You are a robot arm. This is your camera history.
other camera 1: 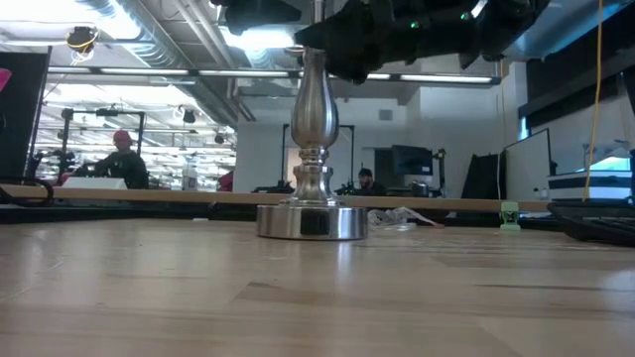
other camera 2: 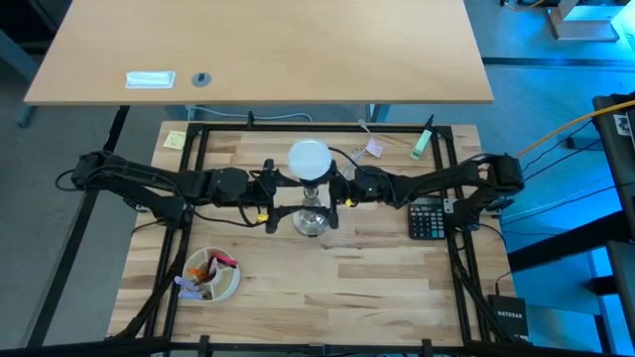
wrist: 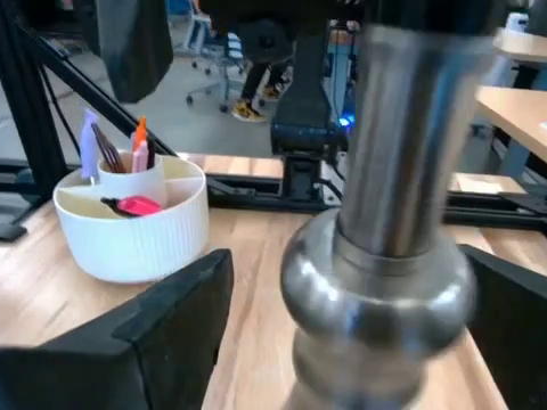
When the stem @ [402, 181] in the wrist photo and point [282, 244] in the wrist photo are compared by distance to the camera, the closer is the stem @ [402, 181] in the wrist photo.
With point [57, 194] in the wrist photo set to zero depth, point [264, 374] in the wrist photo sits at -7.0 cm.
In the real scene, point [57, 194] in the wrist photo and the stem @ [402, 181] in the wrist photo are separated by 40.1 cm, point to point.
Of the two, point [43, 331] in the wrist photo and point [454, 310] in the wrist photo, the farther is point [43, 331] in the wrist photo.
